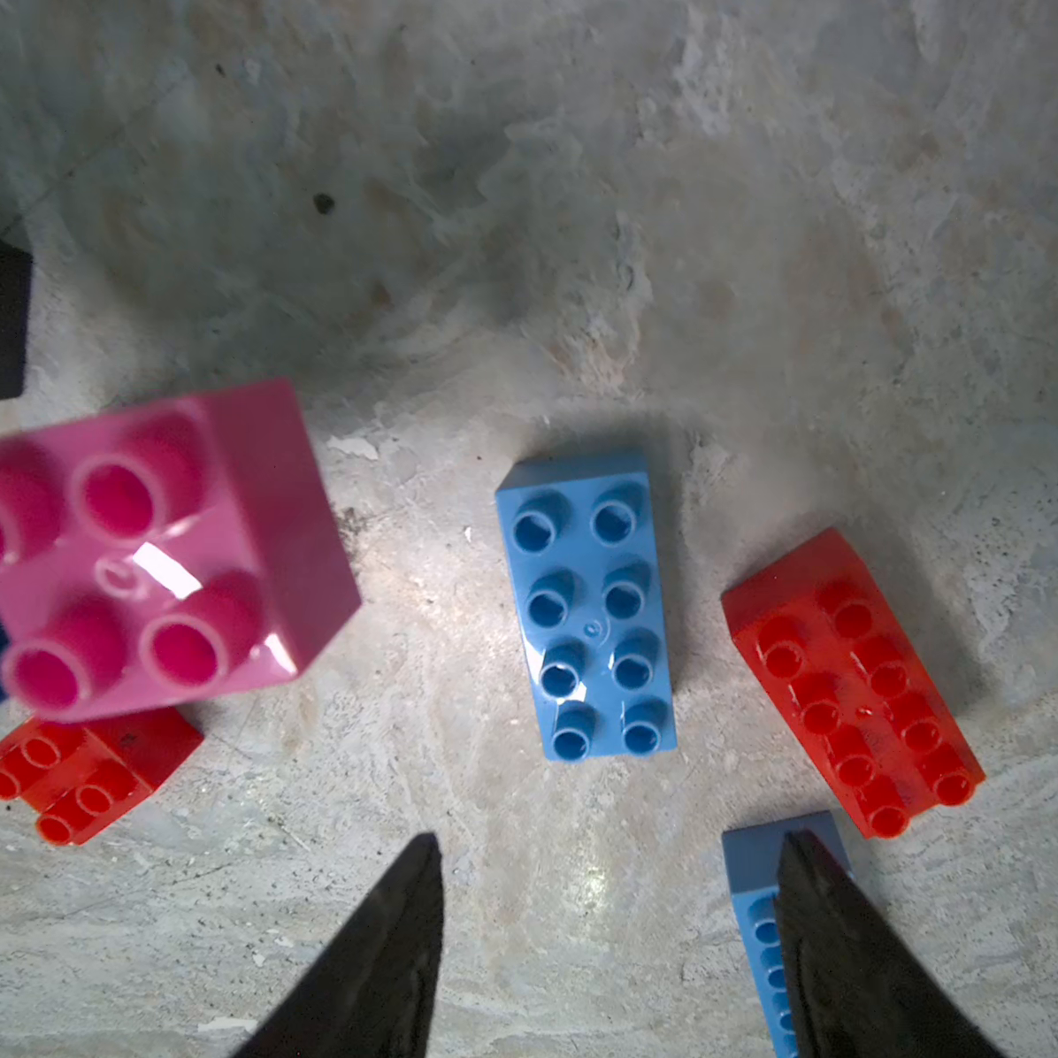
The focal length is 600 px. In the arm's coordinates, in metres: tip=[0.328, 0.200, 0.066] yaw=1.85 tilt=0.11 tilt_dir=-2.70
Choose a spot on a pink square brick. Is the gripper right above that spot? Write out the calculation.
Pink square brick: pixel (140, 532)
Where the gripper would land: (608, 699)
Error right in the image ≈ -0.049 m
Error up in the image ≈ 0.057 m
Image right, in the arm's axes = (cos(yaw), sin(yaw)) = (cos(1.85), sin(1.85)) = (-0.276, 0.961)
Image up, in the arm's axes = (-sin(yaw), cos(yaw)) = (-0.961, -0.276)
Move = error right * image right + error up * image up = -0.049 * (-0.276, 0.961) + 0.057 * (-0.961, -0.276) = (-0.041, -0.063) m
Goal = tip + move = (0.328, 0.200) + (-0.041, -0.063) = (0.287, 0.137) m
Length of the move = sqrt((-0.041)^2 + (-0.063)^2) = 0.075 m
Lined up (within 0.02 m)? 0.075 >= 0.02, so no
